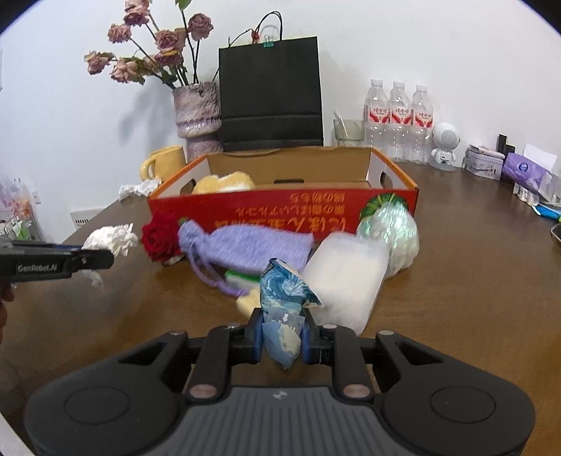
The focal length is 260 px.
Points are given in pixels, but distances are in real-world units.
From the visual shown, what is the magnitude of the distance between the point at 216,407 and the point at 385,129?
0.715 meters

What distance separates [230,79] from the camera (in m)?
0.537

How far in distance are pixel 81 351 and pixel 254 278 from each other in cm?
19.2

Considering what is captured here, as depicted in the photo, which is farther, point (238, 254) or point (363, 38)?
point (363, 38)

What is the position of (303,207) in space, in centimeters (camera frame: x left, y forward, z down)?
(-2.4, 28.7, -4.9)

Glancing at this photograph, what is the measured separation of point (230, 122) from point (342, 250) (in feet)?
1.735

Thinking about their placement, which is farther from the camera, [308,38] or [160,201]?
[308,38]

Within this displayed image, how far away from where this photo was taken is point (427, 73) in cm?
51.2

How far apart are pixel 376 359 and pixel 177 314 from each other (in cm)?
19.7

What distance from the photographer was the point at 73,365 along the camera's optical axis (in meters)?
0.169

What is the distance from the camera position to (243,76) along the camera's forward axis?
0.532 m

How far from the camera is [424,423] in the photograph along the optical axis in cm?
4.0

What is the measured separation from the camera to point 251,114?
58.1cm

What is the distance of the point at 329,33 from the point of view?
0.509 metres

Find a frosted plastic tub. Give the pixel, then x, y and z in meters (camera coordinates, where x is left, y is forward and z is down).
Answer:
(345, 280), at (-0.049, 0.196, 0.022)

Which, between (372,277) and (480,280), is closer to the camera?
(372,277)

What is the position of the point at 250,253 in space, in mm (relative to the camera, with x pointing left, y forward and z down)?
(27, 227, 1)

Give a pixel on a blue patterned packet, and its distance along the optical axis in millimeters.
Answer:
(282, 299), 134 millimeters

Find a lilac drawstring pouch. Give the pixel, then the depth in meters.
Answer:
(245, 245), 0.239 meters

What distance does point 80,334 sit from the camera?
0.202 m
